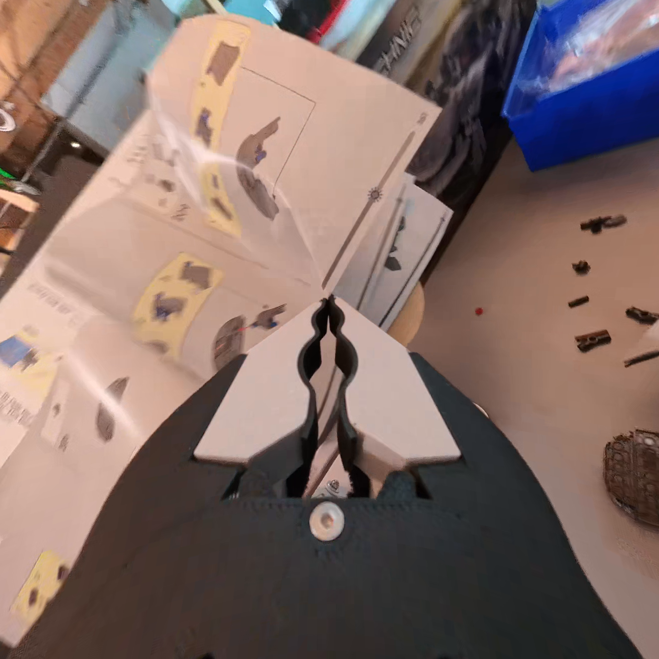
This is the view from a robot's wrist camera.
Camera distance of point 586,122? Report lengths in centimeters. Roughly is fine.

31 cm

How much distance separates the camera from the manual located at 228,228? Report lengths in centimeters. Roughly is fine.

19 cm

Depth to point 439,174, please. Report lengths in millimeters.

384 mm

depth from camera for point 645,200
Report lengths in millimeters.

286 mm

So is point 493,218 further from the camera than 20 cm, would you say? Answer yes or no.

Yes

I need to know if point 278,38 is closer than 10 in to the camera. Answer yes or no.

Yes

